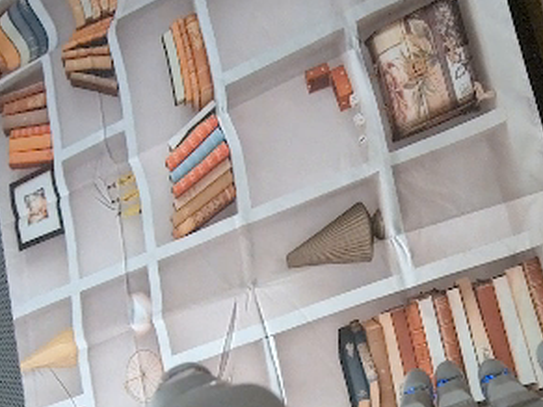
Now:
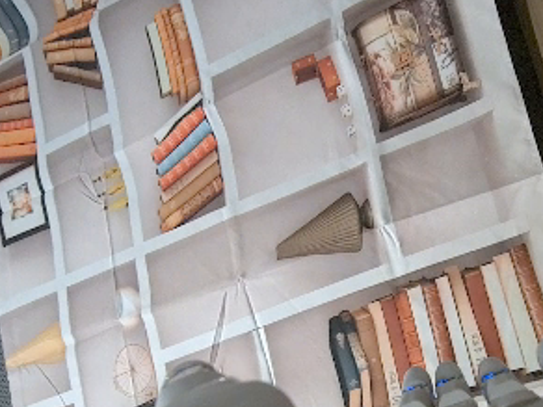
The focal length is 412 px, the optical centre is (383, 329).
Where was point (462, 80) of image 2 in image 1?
[476, 90]
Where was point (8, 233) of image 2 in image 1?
[24, 237]
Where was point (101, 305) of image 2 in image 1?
[114, 310]
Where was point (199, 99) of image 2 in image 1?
[213, 107]
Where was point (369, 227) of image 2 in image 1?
[380, 238]
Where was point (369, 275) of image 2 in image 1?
[379, 286]
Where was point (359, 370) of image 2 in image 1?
[369, 381]
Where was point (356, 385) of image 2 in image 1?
[365, 396]
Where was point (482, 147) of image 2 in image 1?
[496, 159]
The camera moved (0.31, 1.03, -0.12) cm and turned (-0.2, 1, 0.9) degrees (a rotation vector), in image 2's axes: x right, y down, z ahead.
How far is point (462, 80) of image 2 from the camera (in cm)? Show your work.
In image 1: (476, 90)
Lens distortion: small, but non-square pixels can throw off triangulation
Depth by eye ≈ 49.8 cm
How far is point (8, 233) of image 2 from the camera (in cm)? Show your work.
In image 1: (24, 237)
Lens distortion: small, but non-square pixels can throw off triangulation
Depth by eye ≈ 64.5 cm
